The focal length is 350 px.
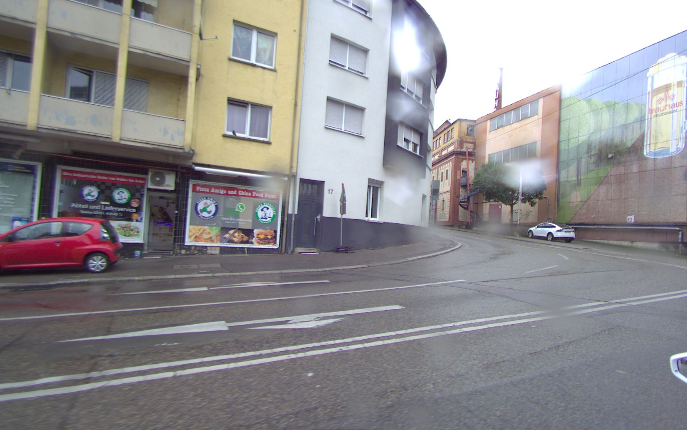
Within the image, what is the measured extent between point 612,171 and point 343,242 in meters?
32.9

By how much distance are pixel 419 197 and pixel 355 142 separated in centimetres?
696

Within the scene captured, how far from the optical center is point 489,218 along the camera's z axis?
161 feet

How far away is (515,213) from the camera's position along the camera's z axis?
46.7m

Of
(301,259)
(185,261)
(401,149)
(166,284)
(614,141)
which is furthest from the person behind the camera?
(614,141)

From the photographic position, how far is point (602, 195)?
35918mm

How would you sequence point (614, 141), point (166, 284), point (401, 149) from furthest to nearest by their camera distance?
1. point (614, 141)
2. point (401, 149)
3. point (166, 284)

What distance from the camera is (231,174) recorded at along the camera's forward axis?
46.5 ft

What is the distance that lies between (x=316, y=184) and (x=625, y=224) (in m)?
32.4

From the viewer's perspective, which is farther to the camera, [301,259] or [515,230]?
[515,230]

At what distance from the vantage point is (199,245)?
1366cm

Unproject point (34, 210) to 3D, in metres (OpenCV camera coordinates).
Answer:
(-10.15, -0.22, 11.49)

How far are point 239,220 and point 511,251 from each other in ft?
40.9

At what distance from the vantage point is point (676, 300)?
6904 mm

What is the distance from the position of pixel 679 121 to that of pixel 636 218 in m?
8.51

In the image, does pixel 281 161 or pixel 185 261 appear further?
pixel 281 161

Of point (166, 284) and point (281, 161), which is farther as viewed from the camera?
point (166, 284)

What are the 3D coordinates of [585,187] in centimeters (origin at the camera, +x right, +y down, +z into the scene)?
(2560, -307, 3763)

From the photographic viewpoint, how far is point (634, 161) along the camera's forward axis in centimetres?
3300

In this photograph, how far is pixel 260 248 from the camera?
48.2 ft

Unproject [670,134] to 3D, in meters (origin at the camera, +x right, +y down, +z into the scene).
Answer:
(28.06, -6.89, 30.48)

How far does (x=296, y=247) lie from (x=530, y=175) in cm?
3337

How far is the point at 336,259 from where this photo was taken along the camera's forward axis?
1317cm
